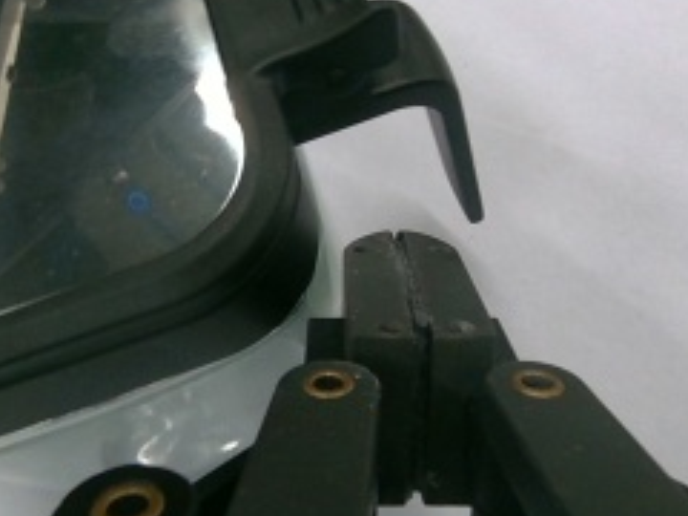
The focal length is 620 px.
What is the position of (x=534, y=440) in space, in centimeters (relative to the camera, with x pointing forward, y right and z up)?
(6.3, 1.9, -1.8)

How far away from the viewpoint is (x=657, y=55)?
0.17 metres

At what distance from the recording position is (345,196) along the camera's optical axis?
17.0 cm

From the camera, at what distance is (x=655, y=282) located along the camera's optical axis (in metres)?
0.14

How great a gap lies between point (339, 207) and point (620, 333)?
77 mm

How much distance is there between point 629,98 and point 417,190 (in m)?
0.06

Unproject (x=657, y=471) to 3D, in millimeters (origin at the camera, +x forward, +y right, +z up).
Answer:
(58, 30, -20)

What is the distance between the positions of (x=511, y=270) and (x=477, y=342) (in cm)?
7.9

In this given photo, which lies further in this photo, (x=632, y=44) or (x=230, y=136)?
(x=632, y=44)

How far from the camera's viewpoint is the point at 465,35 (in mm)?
187

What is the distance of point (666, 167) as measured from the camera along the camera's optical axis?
0.511 ft

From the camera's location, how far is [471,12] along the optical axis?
19.0 cm

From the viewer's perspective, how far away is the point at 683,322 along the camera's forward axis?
13.9cm

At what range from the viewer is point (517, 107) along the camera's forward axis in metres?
0.17

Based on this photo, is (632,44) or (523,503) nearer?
(523,503)

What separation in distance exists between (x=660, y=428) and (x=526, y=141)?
79 mm

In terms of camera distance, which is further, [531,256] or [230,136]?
[531,256]
